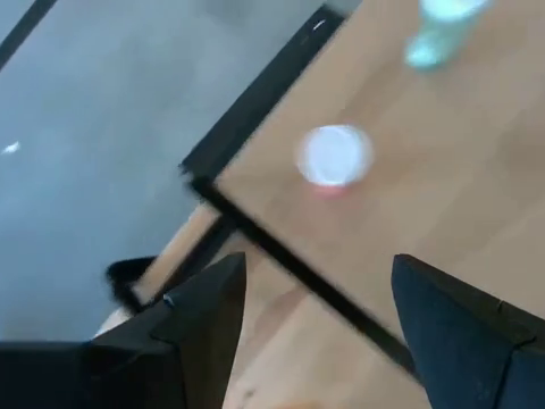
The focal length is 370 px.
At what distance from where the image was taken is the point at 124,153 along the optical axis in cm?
132.8

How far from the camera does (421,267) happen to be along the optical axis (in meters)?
0.092

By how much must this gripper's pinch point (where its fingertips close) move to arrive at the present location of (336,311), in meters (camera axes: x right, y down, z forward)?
(0.021, 0.042, 0.102)

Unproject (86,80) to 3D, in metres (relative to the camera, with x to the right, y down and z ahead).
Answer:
(-0.679, -0.456, 1.383)

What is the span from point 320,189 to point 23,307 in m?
1.510

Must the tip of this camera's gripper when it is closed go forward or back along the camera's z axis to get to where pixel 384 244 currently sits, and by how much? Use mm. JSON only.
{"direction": "forward", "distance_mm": 99}

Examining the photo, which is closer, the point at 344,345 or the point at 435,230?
the point at 435,230

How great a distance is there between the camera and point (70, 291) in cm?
132.2

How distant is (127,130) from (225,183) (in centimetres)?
123.5

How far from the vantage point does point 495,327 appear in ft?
0.205

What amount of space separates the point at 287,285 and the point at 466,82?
0.236m

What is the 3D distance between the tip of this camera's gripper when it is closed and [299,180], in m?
0.116

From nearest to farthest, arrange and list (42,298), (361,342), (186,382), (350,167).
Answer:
(186,382), (350,167), (361,342), (42,298)

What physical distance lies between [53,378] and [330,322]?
338mm

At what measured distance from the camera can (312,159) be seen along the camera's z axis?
157mm

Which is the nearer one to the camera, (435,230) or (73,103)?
(435,230)

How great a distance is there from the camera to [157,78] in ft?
4.368

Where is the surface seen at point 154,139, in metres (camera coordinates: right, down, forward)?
(-0.409, -0.228, 1.311)

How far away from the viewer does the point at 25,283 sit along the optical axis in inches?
53.50

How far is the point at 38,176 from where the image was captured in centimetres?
138.5

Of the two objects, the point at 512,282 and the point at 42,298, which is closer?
the point at 512,282

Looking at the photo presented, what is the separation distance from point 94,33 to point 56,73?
0.207 m

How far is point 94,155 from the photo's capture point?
135.0cm

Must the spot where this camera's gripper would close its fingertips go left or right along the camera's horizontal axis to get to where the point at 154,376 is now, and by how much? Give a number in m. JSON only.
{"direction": "left", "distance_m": 0.031}

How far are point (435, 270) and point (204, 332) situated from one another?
0.191ft

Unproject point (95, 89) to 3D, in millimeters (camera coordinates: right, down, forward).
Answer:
(-641, -420, 1373)

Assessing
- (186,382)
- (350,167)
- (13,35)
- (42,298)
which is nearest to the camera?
(186,382)
